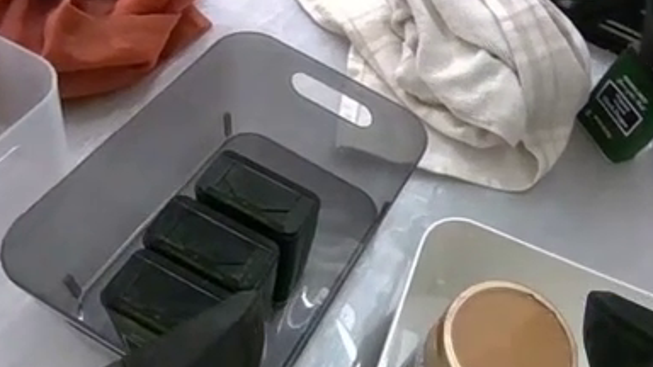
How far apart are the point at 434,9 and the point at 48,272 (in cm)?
30.8

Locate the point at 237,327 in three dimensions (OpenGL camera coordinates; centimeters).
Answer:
(-1.4, -2.3, -8.9)

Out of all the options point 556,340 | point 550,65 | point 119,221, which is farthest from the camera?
point 550,65

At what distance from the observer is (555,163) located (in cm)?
43.1

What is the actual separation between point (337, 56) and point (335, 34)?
0.026 metres

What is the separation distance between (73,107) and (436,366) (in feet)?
1.005

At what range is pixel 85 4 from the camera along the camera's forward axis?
0.390 m

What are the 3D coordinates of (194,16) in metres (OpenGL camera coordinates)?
(-0.100, 0.128, -0.446)

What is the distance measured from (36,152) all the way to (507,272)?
0.267 metres

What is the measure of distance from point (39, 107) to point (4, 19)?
0.104m

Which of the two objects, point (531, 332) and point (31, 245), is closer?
point (531, 332)

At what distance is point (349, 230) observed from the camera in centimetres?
37.0

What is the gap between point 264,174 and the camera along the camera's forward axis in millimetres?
283

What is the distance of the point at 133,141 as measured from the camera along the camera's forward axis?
11.99 inches

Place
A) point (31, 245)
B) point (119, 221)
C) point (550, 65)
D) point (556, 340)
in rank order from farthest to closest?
1. point (550, 65)
2. point (119, 221)
3. point (31, 245)
4. point (556, 340)

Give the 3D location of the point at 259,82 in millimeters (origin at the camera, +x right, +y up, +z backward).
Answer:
(-42, 65, -368)

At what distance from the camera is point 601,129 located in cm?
44.2

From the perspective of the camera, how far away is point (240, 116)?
393mm

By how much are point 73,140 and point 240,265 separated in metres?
0.193

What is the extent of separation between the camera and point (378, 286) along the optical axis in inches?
13.71

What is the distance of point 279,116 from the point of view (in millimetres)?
385

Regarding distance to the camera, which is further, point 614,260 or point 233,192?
point 614,260

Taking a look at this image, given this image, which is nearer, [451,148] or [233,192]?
[233,192]
